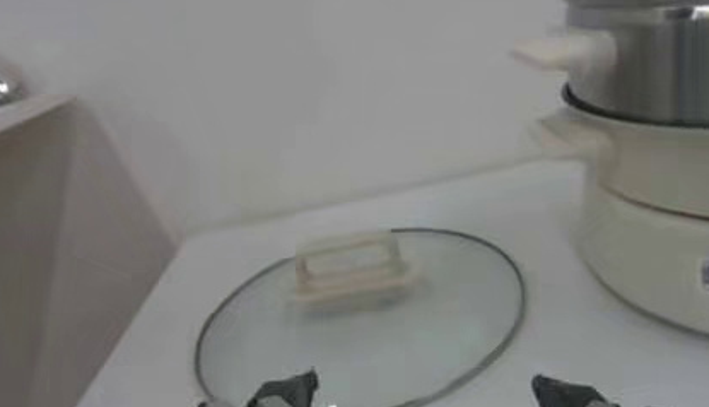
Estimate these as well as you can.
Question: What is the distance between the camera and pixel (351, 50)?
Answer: 65.9 centimetres.

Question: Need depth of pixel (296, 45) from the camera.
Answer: 65.9 centimetres.

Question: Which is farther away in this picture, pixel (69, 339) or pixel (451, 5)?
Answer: Pixel (69, 339).

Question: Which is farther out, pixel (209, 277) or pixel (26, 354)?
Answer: Pixel (26, 354).

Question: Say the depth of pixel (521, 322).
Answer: 40.7 centimetres.

